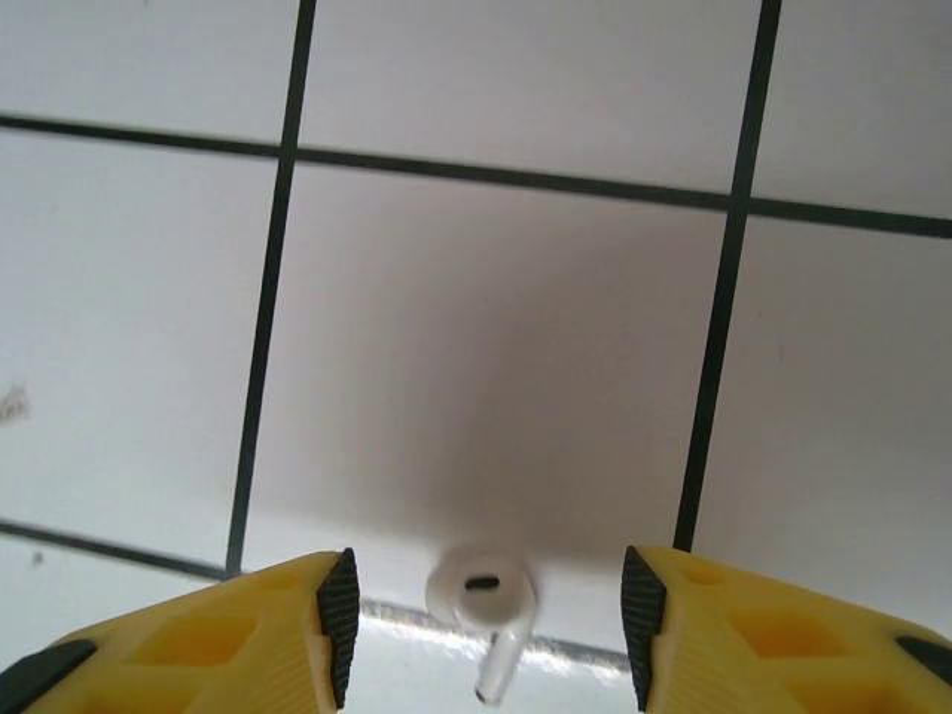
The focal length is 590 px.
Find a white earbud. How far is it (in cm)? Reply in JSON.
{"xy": [481, 591], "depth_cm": 13.0}
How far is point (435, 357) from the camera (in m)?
0.13
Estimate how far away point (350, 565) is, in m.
0.09
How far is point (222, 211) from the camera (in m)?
0.14
